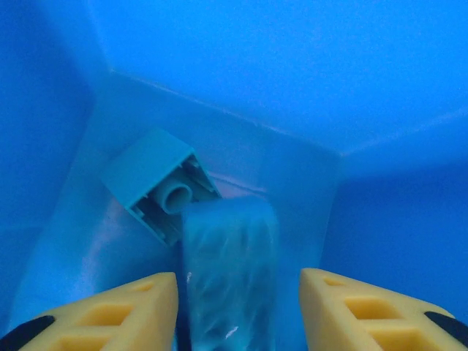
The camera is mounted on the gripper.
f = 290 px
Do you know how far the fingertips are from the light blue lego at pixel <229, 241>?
15 mm away.

